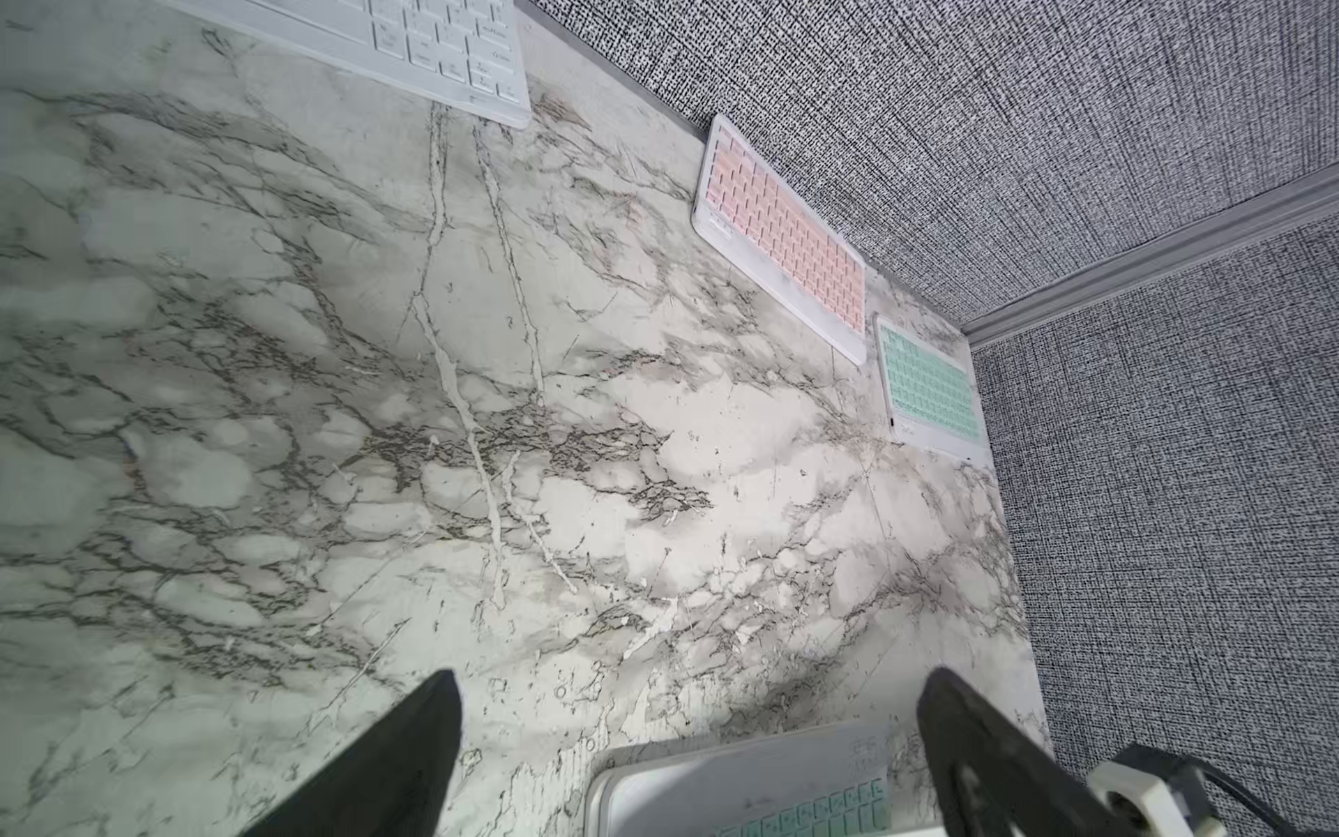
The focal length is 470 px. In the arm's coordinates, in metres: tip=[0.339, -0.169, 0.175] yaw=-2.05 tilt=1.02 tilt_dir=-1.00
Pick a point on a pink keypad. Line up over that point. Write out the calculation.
Pink keypad: at (746, 193)
Where the gripper would land: (459, 651)
Error right in the image ≈ 0.199 m
Error up in the image ≈ 0.373 m
Image right, in the arm's axes = (cos(yaw), sin(yaw)) = (cos(-2.05), sin(-2.05)) = (-0.461, -0.887)
Image up, in the arm's axes = (-sin(yaw), cos(yaw)) = (0.887, -0.461)
Move = error right × image right + error up × image up = 0.199 × (-0.461, -0.887) + 0.373 × (0.887, -0.461) = (0.239, -0.348) m
Target = tip + move = (0.339, -0.169) + (0.239, -0.348) = (0.578, -0.517) m
Distance to move = √(0.239² + (-0.348)²) = 0.422 m
Already lined up (within 0.02 m)? 0.422 ≥ 0.02, so no
